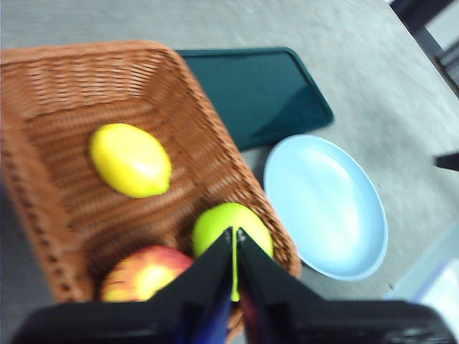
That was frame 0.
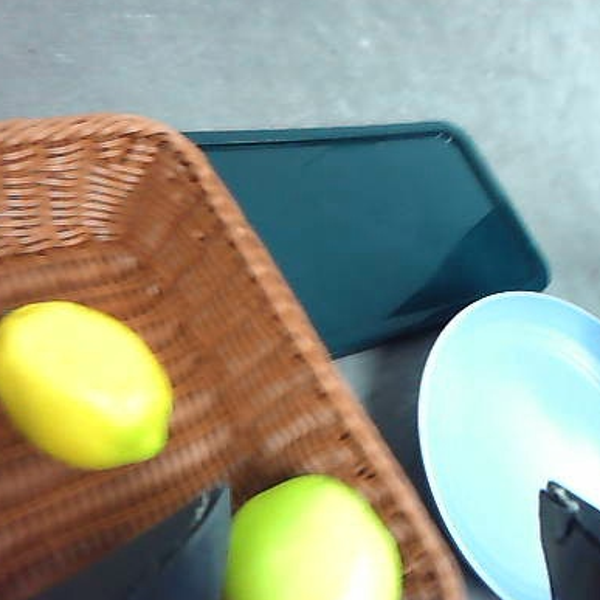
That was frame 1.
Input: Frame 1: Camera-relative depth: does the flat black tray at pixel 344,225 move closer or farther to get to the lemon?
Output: closer
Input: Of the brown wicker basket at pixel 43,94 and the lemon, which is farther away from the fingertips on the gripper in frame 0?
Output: the brown wicker basket
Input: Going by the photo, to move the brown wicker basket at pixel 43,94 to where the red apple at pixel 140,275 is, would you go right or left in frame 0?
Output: right
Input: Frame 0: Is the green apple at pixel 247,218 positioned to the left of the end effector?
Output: no
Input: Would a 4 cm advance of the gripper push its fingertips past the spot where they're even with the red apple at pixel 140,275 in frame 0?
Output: no
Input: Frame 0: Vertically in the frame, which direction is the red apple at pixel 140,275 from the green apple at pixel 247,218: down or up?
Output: down
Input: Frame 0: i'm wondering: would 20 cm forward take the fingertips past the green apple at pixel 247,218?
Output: yes
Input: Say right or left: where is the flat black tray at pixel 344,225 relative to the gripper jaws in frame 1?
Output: left
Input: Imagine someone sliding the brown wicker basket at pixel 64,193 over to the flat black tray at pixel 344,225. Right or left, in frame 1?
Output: right
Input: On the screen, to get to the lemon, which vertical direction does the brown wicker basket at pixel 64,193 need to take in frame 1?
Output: down
